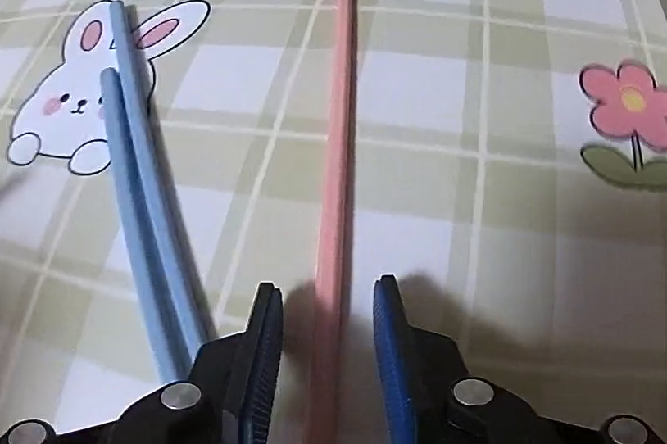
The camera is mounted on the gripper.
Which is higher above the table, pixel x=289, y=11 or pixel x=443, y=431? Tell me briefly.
It's pixel x=443, y=431.
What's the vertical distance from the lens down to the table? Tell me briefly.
It's 5.1 inches up.
